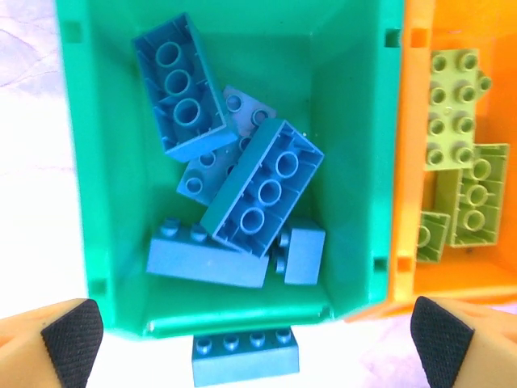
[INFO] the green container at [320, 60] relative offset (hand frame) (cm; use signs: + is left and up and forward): [-3.6, 6.3, 12.1]
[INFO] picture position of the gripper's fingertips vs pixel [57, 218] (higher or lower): lower
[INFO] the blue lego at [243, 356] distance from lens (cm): 18.5
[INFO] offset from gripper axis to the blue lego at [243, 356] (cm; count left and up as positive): [0.7, -9.3]
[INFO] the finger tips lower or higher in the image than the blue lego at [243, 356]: higher
